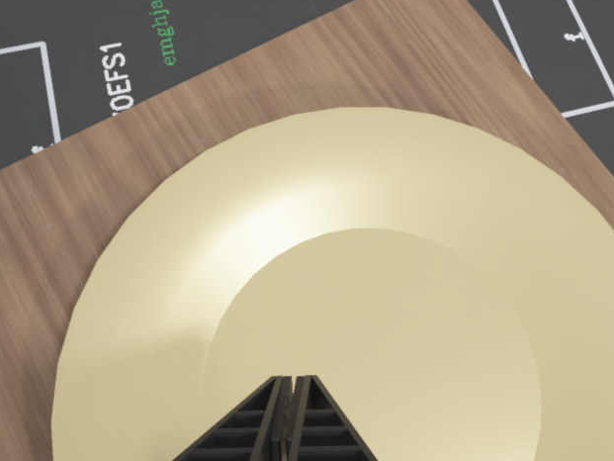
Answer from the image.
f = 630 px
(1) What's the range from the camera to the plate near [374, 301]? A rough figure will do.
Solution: Its depth is about 280 mm.
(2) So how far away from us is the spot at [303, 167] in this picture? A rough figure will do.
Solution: Close to 291 mm.
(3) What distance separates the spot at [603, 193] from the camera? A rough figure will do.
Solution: 304 mm or so.
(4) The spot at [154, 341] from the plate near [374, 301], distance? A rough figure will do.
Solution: Approximately 96 mm.
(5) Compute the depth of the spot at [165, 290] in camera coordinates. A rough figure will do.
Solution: The camera is 273 mm from the spot at [165, 290].
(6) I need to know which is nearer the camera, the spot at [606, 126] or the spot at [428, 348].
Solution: Looks like the spot at [428, 348].
